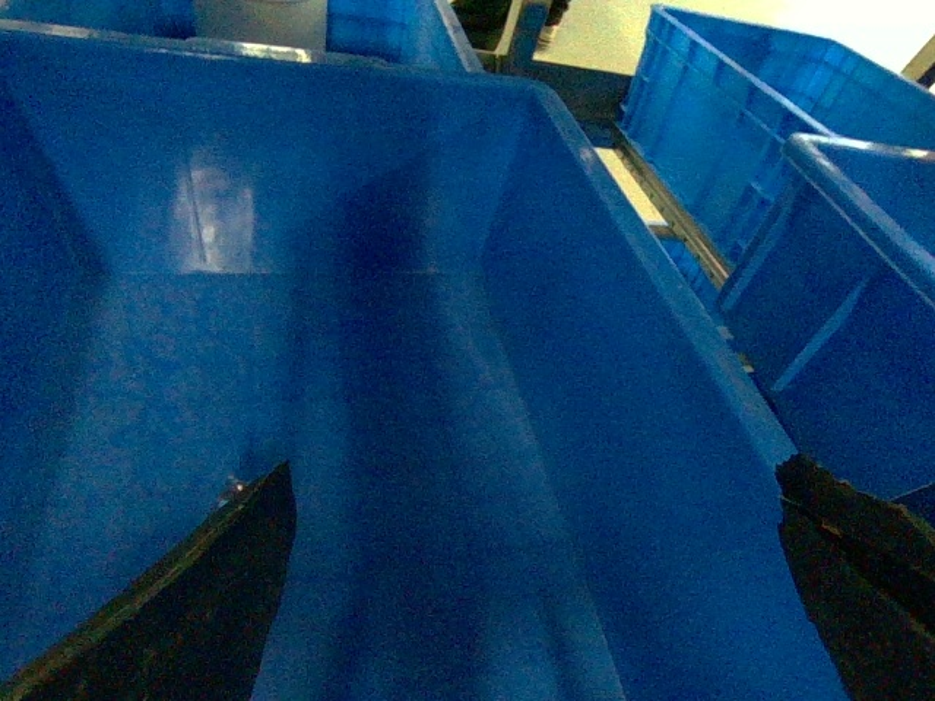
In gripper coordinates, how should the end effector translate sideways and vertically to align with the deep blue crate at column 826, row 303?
Right: 255 mm, down: 118 mm
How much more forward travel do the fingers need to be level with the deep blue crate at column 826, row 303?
330 mm
